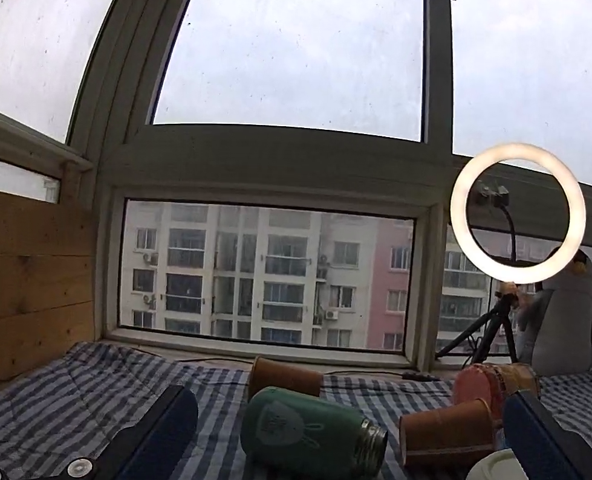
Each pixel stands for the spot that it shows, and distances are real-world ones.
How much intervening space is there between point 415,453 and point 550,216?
632 mm

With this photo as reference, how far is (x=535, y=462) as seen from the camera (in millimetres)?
71

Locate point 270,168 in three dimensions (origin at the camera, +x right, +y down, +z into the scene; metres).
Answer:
(-0.051, -0.139, 0.709)

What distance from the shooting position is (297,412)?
0.965 feet

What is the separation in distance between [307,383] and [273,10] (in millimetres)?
794

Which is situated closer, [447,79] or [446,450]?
[446,450]

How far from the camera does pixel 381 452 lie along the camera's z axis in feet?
0.891

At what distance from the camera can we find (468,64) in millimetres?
757

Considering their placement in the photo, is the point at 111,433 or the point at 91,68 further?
the point at 91,68

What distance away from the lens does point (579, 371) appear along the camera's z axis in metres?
0.557

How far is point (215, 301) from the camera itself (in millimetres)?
773

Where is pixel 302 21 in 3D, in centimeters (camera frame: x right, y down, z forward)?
(-0.2, -50.6, 75.3)

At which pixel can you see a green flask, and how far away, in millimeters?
(310, 432), 278 millimeters

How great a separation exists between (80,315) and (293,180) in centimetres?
50.1

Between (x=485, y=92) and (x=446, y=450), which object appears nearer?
(x=446, y=450)

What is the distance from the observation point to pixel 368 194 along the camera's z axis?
2.288 ft

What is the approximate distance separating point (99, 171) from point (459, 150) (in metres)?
0.788

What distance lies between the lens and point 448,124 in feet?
2.320
